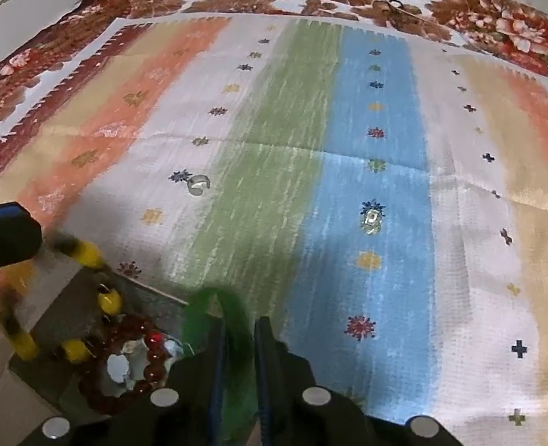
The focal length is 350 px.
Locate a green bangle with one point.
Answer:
(221,316)

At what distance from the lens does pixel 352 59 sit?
50.5cm

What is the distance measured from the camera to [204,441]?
2.53 inches

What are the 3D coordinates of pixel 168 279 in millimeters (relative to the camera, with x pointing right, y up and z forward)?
(-84, -44, 267)

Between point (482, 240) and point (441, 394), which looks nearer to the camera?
point (441, 394)

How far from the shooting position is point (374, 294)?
0.257m

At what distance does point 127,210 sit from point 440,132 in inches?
14.36

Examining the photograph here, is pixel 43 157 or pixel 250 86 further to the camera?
pixel 250 86

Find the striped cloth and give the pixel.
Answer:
[413, 276]

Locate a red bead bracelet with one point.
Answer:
[127, 364]

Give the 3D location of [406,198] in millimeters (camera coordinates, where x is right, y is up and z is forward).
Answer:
(128, 25, 321)

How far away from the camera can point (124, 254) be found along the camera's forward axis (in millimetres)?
282

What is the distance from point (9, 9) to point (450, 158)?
1116mm

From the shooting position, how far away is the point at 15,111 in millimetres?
468

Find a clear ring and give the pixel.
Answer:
[197,183]

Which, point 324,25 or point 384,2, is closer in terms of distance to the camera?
point 324,25

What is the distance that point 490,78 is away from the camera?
0.503 meters

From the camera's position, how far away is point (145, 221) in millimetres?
303

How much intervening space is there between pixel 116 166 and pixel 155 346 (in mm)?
218

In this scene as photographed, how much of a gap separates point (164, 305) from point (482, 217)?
300mm

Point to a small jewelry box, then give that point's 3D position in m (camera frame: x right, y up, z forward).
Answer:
[70, 302], at (-0.129, -0.050, 0.192)

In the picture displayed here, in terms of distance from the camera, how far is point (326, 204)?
31.8 centimetres
